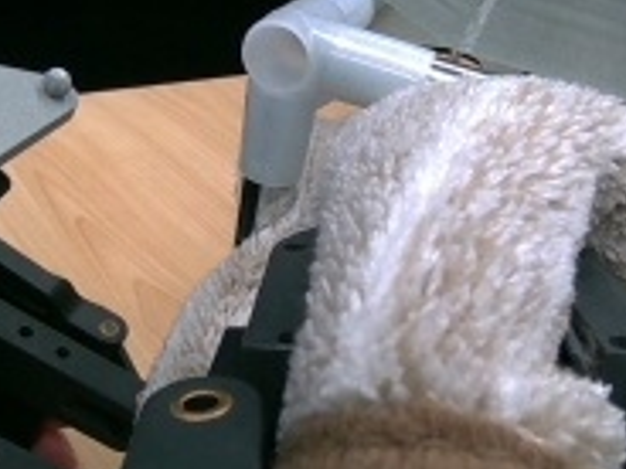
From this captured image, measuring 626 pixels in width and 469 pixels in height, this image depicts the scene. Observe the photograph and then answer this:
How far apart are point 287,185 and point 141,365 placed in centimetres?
22.5

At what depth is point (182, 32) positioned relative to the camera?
1290 millimetres

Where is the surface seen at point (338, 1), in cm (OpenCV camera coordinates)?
(0.5, -4.0, 12.9)

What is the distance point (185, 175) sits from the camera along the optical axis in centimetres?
45.1

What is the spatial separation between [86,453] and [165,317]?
0.084 m

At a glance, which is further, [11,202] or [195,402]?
[11,202]

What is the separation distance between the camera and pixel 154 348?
32.5 cm

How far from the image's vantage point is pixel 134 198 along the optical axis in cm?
42.1

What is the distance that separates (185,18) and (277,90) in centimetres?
123.3

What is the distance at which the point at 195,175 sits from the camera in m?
0.454

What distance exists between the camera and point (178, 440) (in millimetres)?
70

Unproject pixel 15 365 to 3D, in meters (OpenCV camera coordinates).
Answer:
(-0.073, 0.032, 0.185)

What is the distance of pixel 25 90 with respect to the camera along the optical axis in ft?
0.510

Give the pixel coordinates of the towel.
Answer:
(464,215)

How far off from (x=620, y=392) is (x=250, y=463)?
0.131ft

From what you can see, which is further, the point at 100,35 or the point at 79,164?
the point at 100,35

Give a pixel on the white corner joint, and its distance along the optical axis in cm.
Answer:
(304, 62), 10.6 cm

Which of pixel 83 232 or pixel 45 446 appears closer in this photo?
pixel 45 446

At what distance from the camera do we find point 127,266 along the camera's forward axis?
37.0 cm
